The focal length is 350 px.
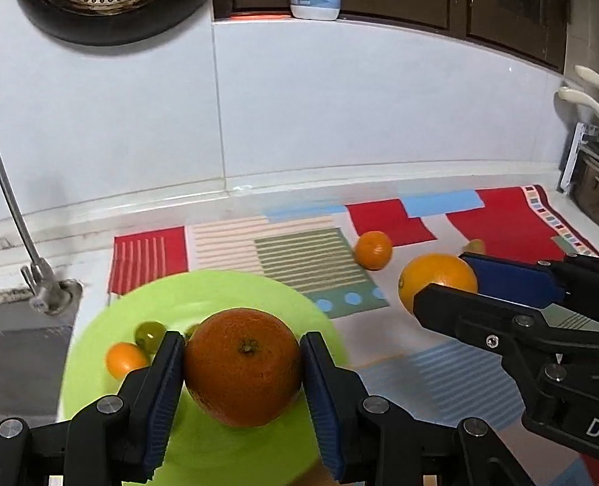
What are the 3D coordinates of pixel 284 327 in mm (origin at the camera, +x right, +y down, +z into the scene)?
(-5, 29, 114)

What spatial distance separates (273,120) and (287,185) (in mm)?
87

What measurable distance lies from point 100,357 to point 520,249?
1.702 ft

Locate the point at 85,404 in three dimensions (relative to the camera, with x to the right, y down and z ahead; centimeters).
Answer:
(-15.1, 11.9, 19.4)

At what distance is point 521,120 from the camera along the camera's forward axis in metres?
0.500

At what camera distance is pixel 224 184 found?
408 millimetres

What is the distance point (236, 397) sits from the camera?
94 mm

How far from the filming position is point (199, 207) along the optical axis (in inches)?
15.63

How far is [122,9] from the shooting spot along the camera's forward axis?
0.229 m

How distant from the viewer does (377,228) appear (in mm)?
428

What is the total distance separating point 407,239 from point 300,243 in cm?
13.7

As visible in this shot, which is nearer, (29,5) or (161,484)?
(161,484)

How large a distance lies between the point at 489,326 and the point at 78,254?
0.428 metres

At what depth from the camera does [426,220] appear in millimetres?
455

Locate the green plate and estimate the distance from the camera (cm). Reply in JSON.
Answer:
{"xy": [223, 465], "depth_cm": 18.3}

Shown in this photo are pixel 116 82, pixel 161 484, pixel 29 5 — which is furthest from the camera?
pixel 116 82

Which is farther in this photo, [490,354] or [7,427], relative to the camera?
[490,354]

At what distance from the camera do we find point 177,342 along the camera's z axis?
105mm
